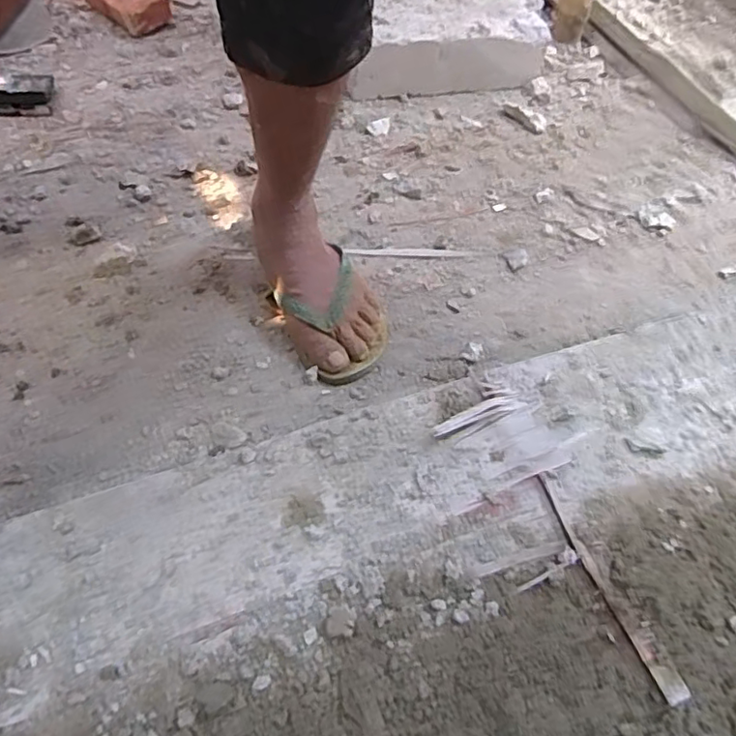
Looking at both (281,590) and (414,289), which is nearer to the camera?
(281,590)

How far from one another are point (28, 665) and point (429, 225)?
648mm

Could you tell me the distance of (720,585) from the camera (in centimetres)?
49.2

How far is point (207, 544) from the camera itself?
0.495m

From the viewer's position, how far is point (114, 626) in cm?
45.4

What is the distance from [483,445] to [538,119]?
65.9cm

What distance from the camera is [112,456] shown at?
23.10 inches

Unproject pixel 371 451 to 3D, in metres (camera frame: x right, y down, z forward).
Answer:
(0.003, 0.075, 0.548)

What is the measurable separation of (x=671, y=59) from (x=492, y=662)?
1065 millimetres

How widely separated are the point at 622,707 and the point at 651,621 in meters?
0.067

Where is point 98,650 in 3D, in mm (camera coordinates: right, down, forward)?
(-198, 207, 444)

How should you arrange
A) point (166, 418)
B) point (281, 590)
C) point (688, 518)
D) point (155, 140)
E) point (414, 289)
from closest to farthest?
1. point (281, 590)
2. point (688, 518)
3. point (166, 418)
4. point (414, 289)
5. point (155, 140)

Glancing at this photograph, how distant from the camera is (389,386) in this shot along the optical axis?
0.653 metres

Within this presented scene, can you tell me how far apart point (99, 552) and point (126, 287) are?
0.336 metres

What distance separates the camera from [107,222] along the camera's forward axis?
2.470ft

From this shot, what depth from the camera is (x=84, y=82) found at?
0.907 m

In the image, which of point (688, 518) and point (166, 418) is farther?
point (166, 418)

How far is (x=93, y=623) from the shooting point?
45.5cm

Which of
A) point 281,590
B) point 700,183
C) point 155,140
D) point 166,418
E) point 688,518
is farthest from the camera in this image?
point 700,183

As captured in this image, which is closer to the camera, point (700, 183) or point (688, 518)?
point (688, 518)

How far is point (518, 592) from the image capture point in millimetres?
481

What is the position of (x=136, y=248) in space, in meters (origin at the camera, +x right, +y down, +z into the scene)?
(-0.287, -0.149, 0.741)

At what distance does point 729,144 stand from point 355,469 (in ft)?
2.875
